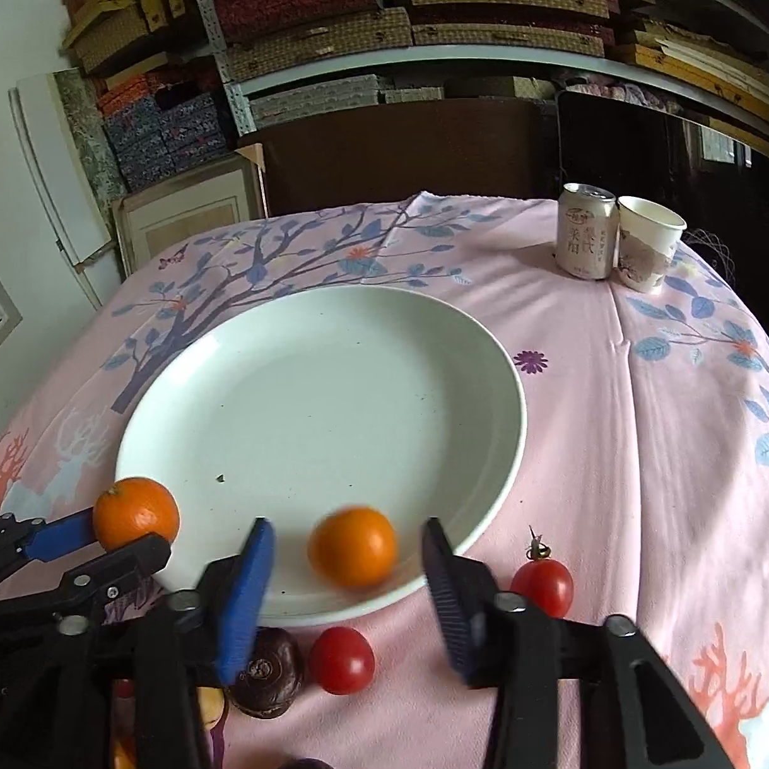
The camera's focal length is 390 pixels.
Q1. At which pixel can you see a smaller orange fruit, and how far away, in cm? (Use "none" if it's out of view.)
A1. (353, 546), 15 cm

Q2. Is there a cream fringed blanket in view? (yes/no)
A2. No.

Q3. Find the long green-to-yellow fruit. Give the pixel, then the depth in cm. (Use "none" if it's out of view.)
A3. none

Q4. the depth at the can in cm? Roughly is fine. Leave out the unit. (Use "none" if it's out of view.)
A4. 28

